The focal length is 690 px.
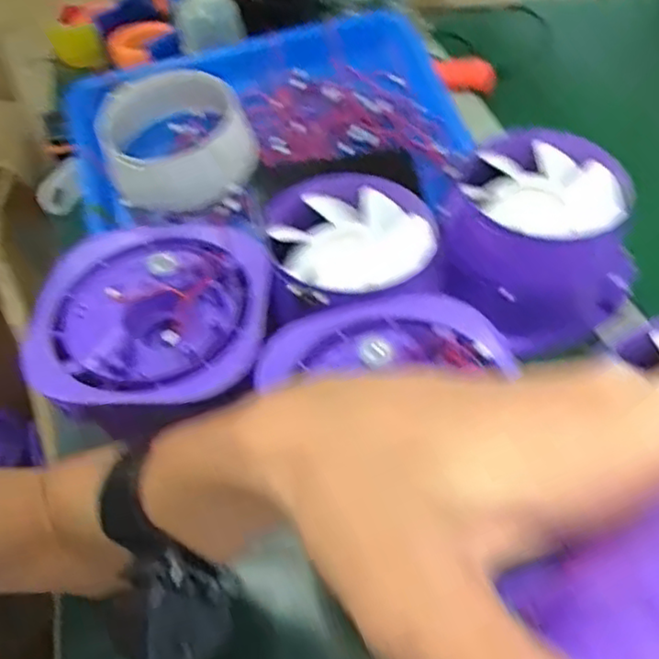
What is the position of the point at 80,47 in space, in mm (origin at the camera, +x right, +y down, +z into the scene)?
(-260, -295, 718)

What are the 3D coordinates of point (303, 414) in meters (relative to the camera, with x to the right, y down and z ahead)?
(-0.007, 0.023, 0.190)

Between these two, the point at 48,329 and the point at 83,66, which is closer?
the point at 48,329

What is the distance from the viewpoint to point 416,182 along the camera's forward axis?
609mm

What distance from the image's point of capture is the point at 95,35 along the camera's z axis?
0.72 metres

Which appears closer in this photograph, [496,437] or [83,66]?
[496,437]

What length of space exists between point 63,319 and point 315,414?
0.29 meters

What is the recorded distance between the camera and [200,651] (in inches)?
9.93

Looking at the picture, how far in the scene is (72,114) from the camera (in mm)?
669

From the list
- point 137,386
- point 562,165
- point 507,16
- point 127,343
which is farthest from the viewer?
point 507,16

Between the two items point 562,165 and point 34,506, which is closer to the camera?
point 34,506

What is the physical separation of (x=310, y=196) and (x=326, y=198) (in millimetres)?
12

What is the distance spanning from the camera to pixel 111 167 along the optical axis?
57.1 centimetres

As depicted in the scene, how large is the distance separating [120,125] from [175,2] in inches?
8.75

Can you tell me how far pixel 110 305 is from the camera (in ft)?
1.43

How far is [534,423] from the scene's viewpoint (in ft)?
0.50

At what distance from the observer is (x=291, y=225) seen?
1.636ft

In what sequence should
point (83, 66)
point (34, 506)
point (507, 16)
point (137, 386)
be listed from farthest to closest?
point (83, 66) > point (507, 16) > point (137, 386) > point (34, 506)

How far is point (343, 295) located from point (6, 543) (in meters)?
0.22

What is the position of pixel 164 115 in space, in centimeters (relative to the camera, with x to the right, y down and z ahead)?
(-14.9, -19.4, 62.1)

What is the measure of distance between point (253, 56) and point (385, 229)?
0.30 metres

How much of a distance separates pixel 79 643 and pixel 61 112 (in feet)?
1.69

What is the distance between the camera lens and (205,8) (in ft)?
2.44
